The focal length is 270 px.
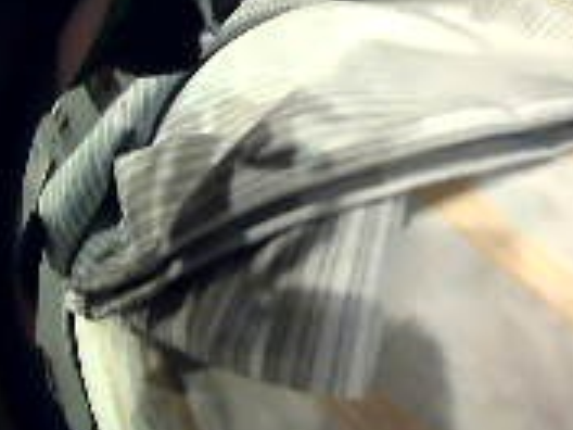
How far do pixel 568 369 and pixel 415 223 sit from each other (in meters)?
0.07

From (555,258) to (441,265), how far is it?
4.1 centimetres

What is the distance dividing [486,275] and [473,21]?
0.504 ft

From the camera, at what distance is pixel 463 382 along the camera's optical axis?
5.4 cm

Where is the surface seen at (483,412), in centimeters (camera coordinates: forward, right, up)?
(4.6, 4.7, -5.8)

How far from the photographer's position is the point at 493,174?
78mm

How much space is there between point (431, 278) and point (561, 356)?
0.05m

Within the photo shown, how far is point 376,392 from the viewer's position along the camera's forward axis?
0.07m

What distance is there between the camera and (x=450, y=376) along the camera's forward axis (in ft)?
0.19

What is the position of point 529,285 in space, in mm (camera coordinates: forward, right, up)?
(55, 71, -23)

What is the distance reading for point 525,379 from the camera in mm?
43

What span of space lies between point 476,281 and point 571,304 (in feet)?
0.11

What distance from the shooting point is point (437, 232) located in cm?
7.9

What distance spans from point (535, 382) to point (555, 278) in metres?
0.04

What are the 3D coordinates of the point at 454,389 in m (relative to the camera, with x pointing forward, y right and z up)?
(0.054, 0.041, -0.051)

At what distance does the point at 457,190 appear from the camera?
0.270 ft

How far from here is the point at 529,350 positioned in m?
0.05

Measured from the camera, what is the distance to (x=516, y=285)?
0.06m
